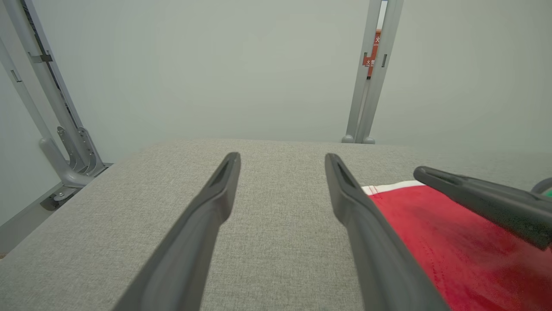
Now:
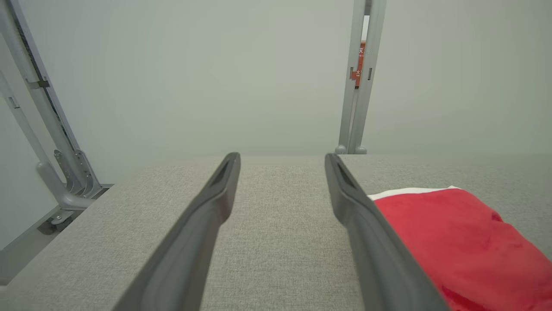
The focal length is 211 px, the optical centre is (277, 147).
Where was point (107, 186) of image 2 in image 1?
[109, 165]
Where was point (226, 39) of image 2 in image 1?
[235, 16]
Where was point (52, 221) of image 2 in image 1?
[55, 197]
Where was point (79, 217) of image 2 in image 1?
[77, 194]
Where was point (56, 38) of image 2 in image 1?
[59, 10]
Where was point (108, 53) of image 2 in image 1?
[112, 27]
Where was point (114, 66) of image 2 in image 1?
[118, 42]
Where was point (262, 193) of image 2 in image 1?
[267, 178]
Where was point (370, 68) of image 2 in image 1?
[385, 54]
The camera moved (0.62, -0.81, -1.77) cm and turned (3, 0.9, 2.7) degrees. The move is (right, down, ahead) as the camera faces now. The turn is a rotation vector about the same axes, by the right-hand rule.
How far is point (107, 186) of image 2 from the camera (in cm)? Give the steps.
Match in image 1: (109, 165)
Lens distortion: too large to triangulate
Depth ≈ 85.4 cm
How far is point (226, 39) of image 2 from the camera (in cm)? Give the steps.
Match in image 1: (235, 16)
Lens distortion: small
With the camera's turn undone = (235, 16) rotated by (-3, -0.9, -2.7) degrees = (227, 33)
Parallax in y = 33 - 39 = -6 px, too small to triangulate
Depth ≈ 59.4 cm
